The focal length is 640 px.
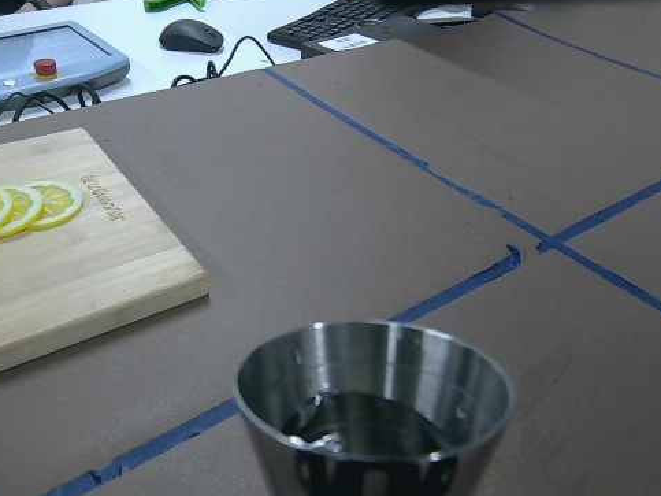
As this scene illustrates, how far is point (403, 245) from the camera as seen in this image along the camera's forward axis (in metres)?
0.460

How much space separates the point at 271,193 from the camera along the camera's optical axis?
0.508 m

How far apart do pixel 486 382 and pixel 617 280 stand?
0.357 meters

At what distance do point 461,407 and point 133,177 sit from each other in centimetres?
43.4

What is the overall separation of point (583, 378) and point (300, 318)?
16.7 cm

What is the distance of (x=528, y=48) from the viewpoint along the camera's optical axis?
829 mm

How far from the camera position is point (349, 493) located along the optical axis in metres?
0.104

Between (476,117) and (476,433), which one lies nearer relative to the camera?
(476,433)

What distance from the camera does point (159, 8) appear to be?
1.208 meters

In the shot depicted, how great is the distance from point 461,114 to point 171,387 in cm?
43.5

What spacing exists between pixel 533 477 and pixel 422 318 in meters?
0.118

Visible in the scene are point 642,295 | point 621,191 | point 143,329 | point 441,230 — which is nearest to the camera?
point 143,329

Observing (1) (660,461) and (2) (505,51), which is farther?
(2) (505,51)

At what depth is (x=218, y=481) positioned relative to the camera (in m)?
0.297

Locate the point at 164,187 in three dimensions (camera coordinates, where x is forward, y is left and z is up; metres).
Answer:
(0.506, 0.133, 0.049)

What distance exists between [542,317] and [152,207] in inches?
11.40

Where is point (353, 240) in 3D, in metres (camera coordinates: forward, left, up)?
(0.463, -0.017, 0.005)

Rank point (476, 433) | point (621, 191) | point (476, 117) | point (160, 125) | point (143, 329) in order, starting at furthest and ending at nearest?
point (476, 117) → point (160, 125) → point (621, 191) → point (143, 329) → point (476, 433)

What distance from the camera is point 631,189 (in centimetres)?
54.7

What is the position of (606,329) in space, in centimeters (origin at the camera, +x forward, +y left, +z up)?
(40.2, -17.2, -5.1)

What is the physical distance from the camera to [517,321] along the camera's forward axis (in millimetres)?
402

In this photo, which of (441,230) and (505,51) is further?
(505,51)

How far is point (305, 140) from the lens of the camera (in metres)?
0.587
